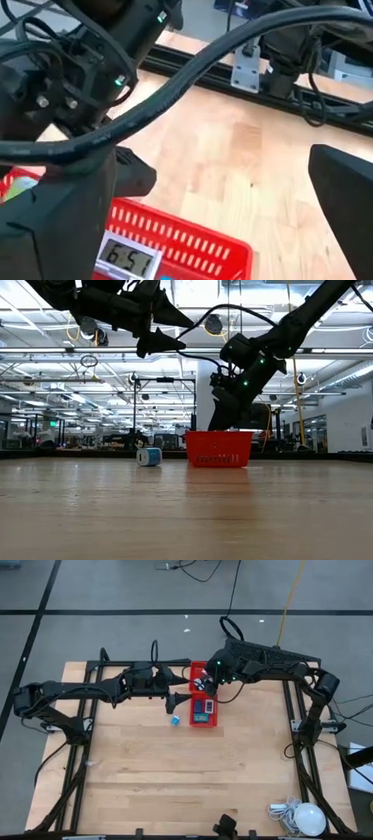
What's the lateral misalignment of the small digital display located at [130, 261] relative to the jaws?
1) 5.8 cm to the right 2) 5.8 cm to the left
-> 2
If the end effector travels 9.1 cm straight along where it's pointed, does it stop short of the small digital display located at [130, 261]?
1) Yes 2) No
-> 1
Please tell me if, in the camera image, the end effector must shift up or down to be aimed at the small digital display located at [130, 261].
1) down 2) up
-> 1
